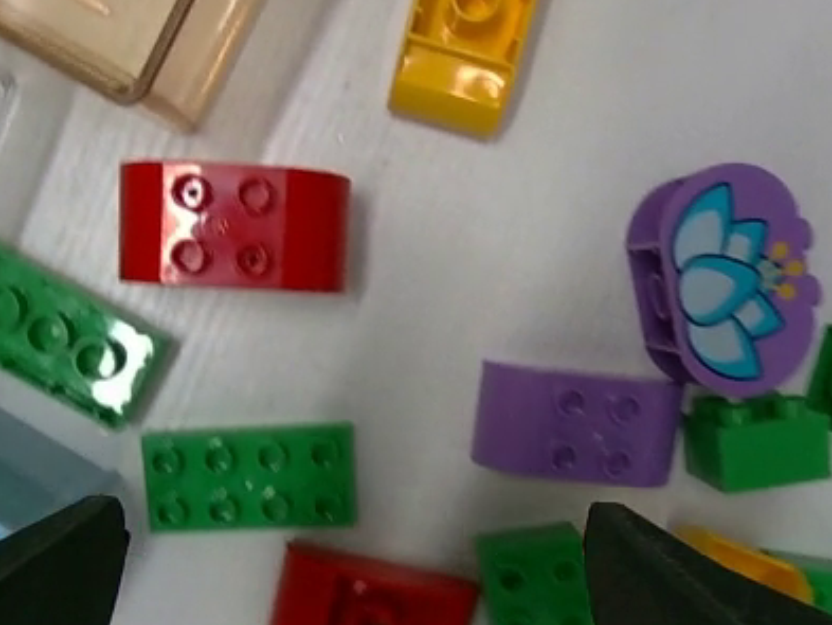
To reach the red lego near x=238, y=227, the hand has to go left.
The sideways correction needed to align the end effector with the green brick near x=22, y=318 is 4.0 inches left.
